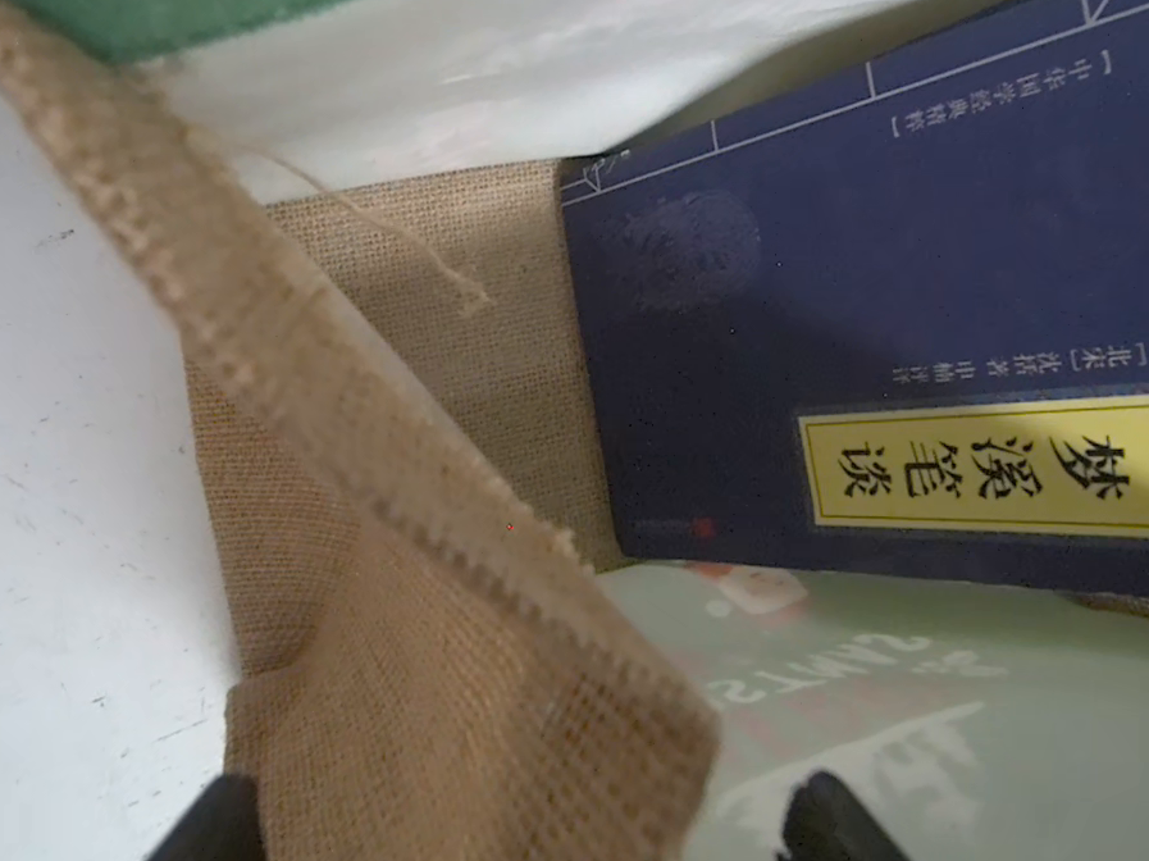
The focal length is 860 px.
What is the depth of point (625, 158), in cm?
28.6
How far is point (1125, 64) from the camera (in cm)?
18.2
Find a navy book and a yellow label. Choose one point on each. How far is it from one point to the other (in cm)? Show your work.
Navy book: pixel (938, 291), depth: about 21.5 cm
Yellow label: pixel (1024, 467), depth: about 20.6 cm
Offset in the image plane: about 4.3 cm
Depth offset = 21.5 - 20.6 = 0.9 cm
Straight-line distance = sqrt(offset in the image plane^2 + depth offset^2) = sqrt(4.3^2 + 0.9^2) = 4.4 cm
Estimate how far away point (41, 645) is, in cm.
27.8
